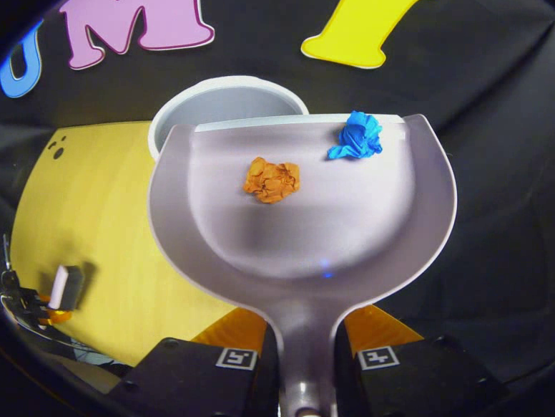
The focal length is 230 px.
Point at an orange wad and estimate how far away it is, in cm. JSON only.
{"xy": [272, 179], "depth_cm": 16.0}
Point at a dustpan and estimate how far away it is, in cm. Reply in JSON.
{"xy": [303, 230], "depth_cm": 16.0}
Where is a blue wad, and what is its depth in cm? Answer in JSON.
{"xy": [355, 136], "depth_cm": 16.6}
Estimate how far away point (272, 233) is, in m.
0.159
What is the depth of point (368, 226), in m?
0.159
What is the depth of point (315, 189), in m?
0.169
